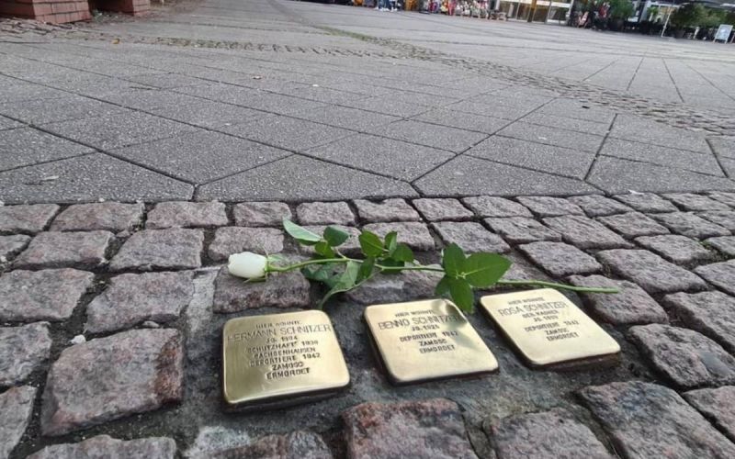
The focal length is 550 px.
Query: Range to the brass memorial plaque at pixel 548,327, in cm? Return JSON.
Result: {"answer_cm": 49.5}
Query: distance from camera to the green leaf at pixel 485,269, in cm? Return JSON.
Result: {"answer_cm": 49.5}
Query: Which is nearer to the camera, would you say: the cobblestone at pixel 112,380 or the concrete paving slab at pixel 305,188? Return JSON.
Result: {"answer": "cobblestone"}
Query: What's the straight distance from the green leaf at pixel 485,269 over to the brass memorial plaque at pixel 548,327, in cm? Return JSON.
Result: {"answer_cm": 7.7}
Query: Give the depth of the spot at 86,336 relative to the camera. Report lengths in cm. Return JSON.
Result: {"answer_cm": 45.3}
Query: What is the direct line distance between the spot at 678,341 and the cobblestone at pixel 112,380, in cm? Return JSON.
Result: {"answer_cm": 48.6}
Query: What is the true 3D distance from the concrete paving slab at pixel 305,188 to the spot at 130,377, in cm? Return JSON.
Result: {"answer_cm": 40.2}
